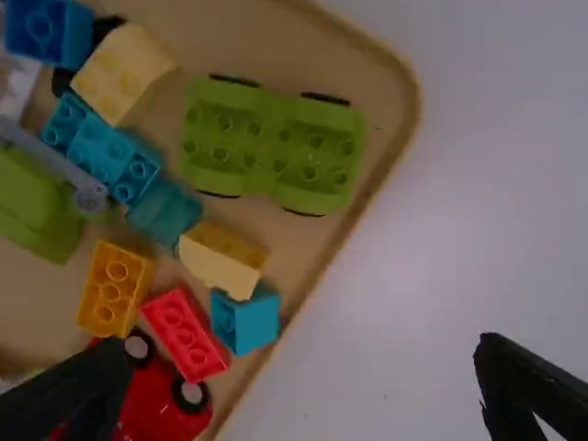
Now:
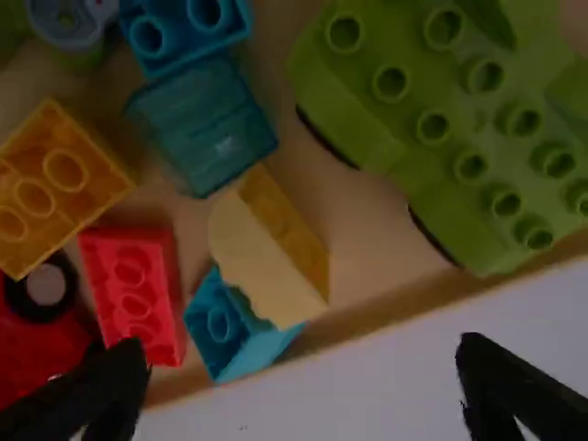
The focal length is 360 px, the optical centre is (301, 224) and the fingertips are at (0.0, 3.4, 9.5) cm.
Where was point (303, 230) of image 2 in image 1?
[244, 244]
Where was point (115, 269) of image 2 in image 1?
[164, 318]
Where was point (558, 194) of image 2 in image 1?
[328, 154]
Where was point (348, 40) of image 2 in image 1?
[194, 148]
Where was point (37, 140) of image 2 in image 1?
[101, 263]
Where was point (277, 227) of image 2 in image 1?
[220, 246]
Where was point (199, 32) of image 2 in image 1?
[140, 179]
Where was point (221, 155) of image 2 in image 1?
[181, 227]
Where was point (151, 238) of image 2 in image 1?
[174, 291]
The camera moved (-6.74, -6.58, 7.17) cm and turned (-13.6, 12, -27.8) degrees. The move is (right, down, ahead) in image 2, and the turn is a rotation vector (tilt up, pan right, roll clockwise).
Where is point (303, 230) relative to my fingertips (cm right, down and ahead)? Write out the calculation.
Match in image 1: (244, 244)
Lens distortion: small
Corrected for the turn = (244, 244) rotated by (13.6, -12, 27.8) degrees = (182, 109)
Disparity in x = 182 - 303 = -121 px
Pixels from centre = 182 - 301 = -119 px
Depth = (focal length * move right - pixels from centre * move ahead) / disparity = (360 * (-6.74) - (-119) * 7.17) / (-121) = (-2426.4 - (-853.23)) / (-121) = -1573.17 / (-121) = 13.0 cm
Right of the camera = (x - centre x) * depth / focal length = (303 - 301) * 13.0 / 360 = 0.1 cm
Down from the camera = (y - centre y) * depth / focal length = (230 - 224) * 13.0 / 360 = 0.2 cm
Offset = (right, down, depth) - fingertips = (0.1, 0.2, 13.0) - (0.0, 3.4, 9.5) = (0.1, -3.2, 3.5) cm
If I closed now, would that point be between the fingertips? no
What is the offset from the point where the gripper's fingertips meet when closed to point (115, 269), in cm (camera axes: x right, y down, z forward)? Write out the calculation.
Match in image 1: (164, 318)
Lens distortion: small
Corrected for the turn = (164, 318) rotated by (13.6, -12, 27.8) degrees = (62, 138)
Disparity in y = 138 - 269 = -131 px
Pixels from centre = 138 - 224 = -86 px
Depth = (focal length * move down - pixels from centre * move ahead) / disparity = (360 * (-6.58) - (-86) * 7.17) / (-131) = (-2368.8 - (-616.62)) / (-131) = -1752.18 / (-131) = 13.4 cm
Right of the camera = (x - centre x) * depth / focal length = (115 - 301) * 13.4 / 360 = -6.9 cm
Down from the camera = (y - centre y) * depth / focal length = (269 - 224) * 13.4 / 360 = 1.7 cm
Offset = (right, down, depth) - fingertips = (-6.9, 1.7, 13.4) - (0.0, 3.4, 9.5) = (-6.9, -1.7, 3.9) cm
If I closed now, would that point be between the fingertips? no
